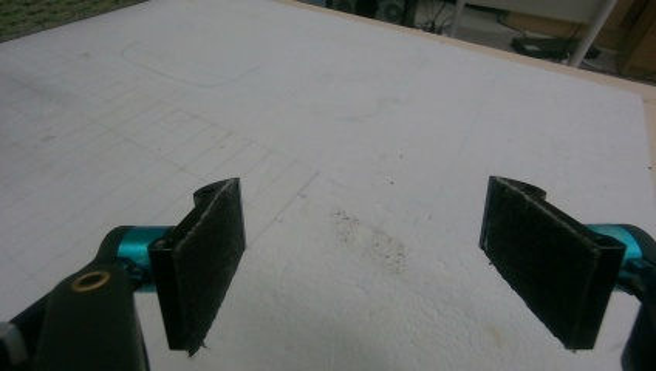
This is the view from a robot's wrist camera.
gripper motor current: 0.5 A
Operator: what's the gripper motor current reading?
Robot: 0.5 A
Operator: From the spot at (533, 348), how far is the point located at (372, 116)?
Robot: 18.9 cm
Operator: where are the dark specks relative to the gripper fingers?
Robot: The dark specks are on the white surface, between the two gripper fingers.
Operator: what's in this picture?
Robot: An open two-finger gripper over a mostly bare white tabletop with faint pencil-like lines, with some cables and other clutter in the background.
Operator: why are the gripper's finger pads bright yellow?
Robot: They aren't, the pads are black.
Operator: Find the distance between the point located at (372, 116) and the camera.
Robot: 27.5 cm
